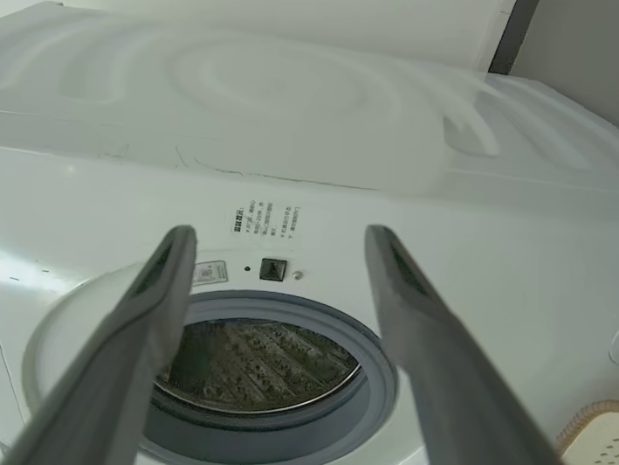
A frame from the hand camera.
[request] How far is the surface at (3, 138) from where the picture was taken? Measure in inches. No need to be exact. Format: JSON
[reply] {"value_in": 11}
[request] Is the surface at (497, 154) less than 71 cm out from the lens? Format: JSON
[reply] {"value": true}
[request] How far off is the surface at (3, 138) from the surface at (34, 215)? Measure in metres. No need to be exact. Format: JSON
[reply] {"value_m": 0.06}
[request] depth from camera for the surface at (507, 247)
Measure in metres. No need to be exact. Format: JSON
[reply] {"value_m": 0.36}
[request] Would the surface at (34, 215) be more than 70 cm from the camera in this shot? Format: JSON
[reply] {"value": false}
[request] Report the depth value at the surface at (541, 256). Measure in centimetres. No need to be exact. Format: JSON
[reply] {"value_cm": 37}
